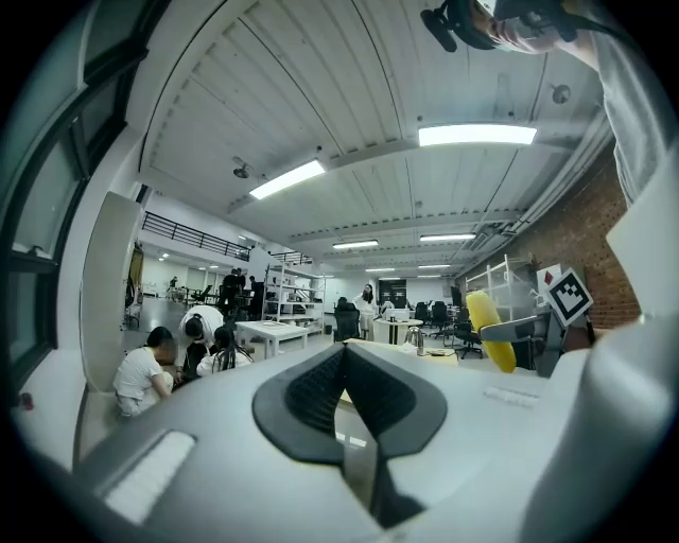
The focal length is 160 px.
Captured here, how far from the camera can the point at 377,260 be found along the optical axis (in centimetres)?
540.6

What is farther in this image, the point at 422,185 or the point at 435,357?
the point at 422,185

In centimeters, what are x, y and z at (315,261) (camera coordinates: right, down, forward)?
(-84.2, -18.0, 530.4)

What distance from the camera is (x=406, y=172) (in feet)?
6.325

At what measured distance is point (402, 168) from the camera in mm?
1870

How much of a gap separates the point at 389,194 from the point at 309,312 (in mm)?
3809

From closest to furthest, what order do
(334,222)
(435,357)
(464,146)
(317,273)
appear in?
1. (435,357)
2. (464,146)
3. (334,222)
4. (317,273)

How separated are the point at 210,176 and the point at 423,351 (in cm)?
355.1

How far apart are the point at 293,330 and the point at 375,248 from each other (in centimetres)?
390.4

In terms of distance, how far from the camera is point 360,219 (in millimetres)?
3310

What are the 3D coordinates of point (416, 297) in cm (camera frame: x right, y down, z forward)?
(271.0, 110.4, 536.5)

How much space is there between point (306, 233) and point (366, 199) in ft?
6.879

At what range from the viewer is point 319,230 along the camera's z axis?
396.6 centimetres

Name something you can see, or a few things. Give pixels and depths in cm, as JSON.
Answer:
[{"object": "corn cob", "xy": [484, 308], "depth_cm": 21.5}]

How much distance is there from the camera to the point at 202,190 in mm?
2217

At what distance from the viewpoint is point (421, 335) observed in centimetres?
111.2

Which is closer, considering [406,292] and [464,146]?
[464,146]

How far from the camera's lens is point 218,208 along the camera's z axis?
270.5cm
